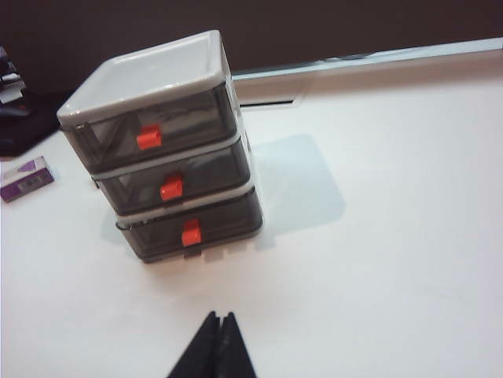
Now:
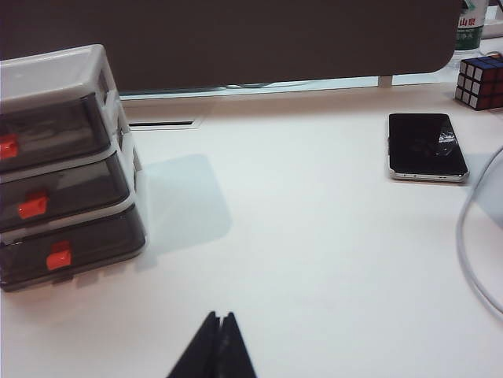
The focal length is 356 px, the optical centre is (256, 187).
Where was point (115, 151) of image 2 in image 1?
[239, 137]
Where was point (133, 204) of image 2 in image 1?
[253, 187]
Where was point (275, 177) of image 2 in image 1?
[389, 158]
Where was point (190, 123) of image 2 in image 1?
[291, 102]
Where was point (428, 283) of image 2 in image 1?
out of view
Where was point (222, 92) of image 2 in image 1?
[320, 66]
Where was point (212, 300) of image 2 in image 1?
[335, 284]
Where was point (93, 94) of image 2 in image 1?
[224, 83]
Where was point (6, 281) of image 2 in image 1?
[146, 254]
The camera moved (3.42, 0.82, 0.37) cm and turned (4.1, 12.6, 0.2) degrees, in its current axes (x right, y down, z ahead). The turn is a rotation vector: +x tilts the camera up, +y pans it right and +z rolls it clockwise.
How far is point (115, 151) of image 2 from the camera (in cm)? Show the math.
Same point in image 1: (239, 137)
Lens distortion: small
With the camera's turn undone = (239, 137) rotated by (-4.1, -12.6, -0.2) degrees = (159, 162)
Parallax in x = 159 − 115 = 44 px
Pixels from centre = 159 − 256 = -97 px
Depth = (focal length × move right − pixels from centre × move ahead) ÷ parallax = (356 × 3.42 − (-97) × 0.37) ÷ 44 = (1217.52 − (-35.89)) ÷ 44 = 1253.41 ÷ 44 = 28.5 cm
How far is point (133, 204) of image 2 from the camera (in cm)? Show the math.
Same point in image 1: (253, 187)
Lens distortion: small
With the camera's turn undone = (253, 187) rotated by (-4.1, -12.6, -0.2) degrees = (173, 213)
Parallax in x = 173 − 133 = 40 px
Pixels from centre = 173 − 256 = -83 px
Depth = (focal length × move right − pixels from centre × move ahead) ÷ parallax = (356 × 3.42 − (-83) × 0.37) ÷ 40 = (1217.52 − (-30.71)) ÷ 40 = 1248.23 ÷ 40 = 31.2 cm
